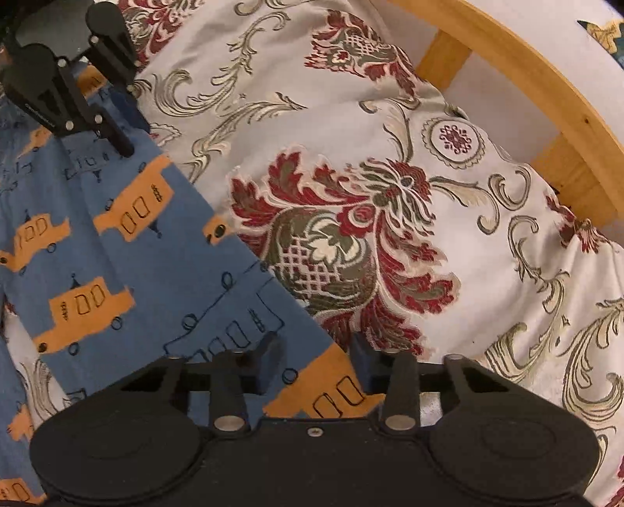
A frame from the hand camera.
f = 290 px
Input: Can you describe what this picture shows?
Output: A blue cloth printed with orange cars lies over a cream fabric with red and green floral patterns, with black gripper parts at the top left and bottom and a wooden frame at the top right.
Input: which is nearer, pixel x=473, y=203 or the spot @ x=156, y=250
Output: spot @ x=156, y=250
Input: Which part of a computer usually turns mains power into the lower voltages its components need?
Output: The power supply unit.
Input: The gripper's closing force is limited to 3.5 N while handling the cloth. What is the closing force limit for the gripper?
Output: The closing force limit is 3.5 N.
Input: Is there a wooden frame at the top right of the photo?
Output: Yes, there is.
Input: Please determine how far apart the bedspread @ x=488, y=234 and pixel x=473, y=203 are. In inches, please. Digits only.
Output: 1.2
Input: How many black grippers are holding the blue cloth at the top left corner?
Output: There is one black gripper at the top left.
Input: Does the bedspread @ x=488, y=234 sit beyond the 19 inches mark from the camera?
Output: Nope.
